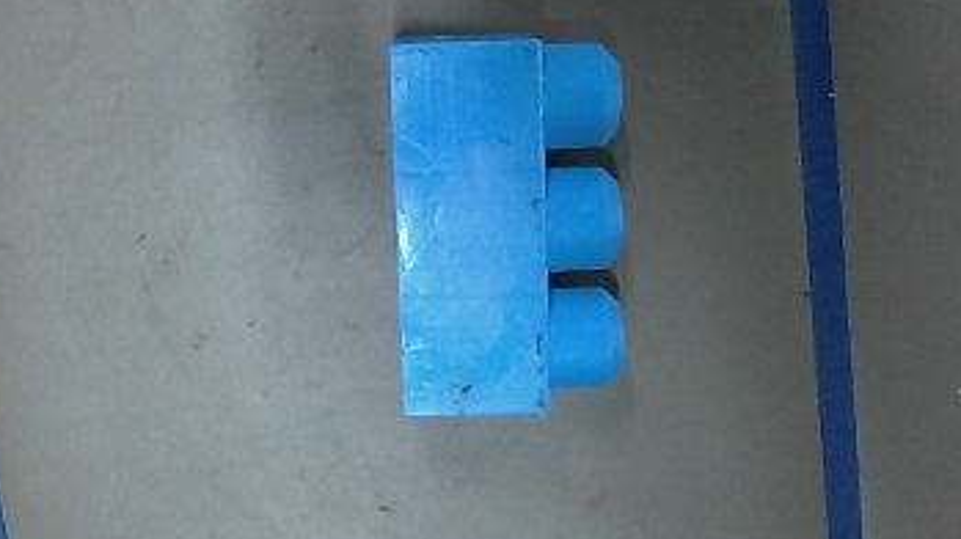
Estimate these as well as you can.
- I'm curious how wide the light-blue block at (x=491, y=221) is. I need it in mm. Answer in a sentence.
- A gripper closing on the light-blue block at (x=491, y=221) needs an opening of about 56 mm.
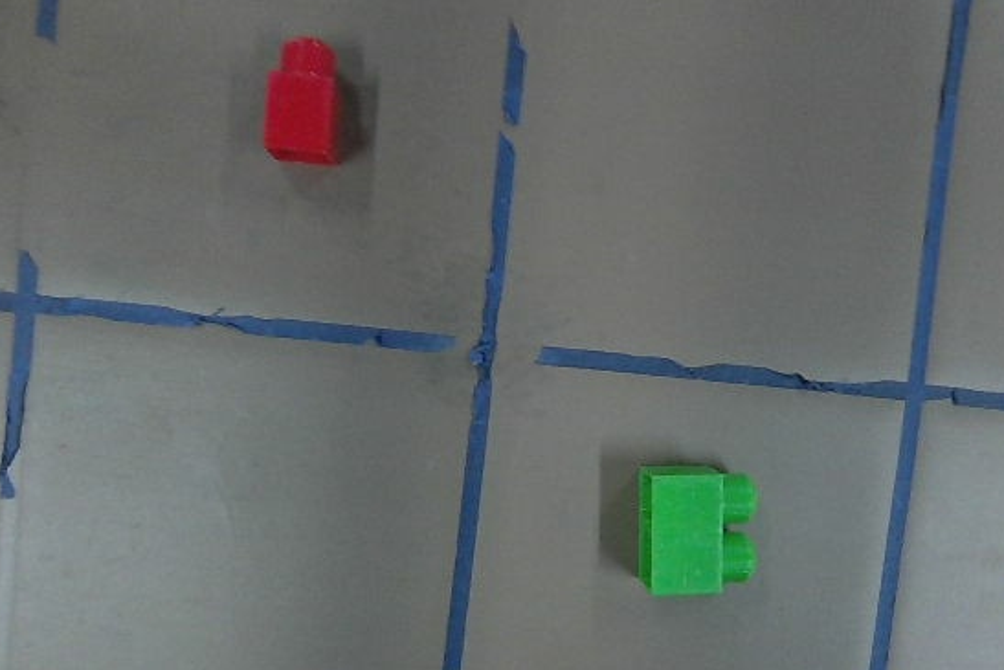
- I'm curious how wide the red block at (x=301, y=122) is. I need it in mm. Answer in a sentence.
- A gripper closing on the red block at (x=301, y=122) needs an opening of about 34 mm.
